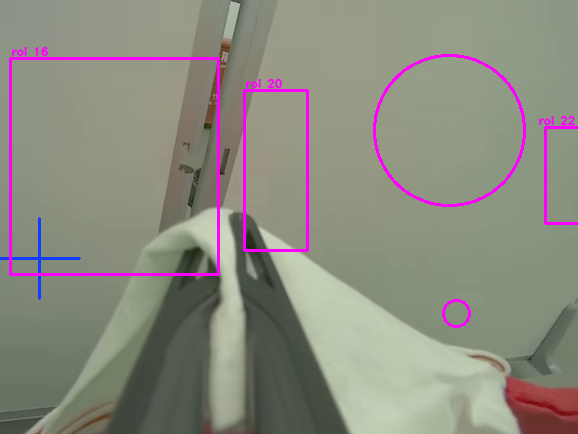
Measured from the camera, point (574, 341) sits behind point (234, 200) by 0.646 m.
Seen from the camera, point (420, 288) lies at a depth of 0.766 m.
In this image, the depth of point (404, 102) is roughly 0.573 m.
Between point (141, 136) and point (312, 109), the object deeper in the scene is point (312, 109).
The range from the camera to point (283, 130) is 0.514 m.
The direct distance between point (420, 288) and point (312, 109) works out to 0.404 m.
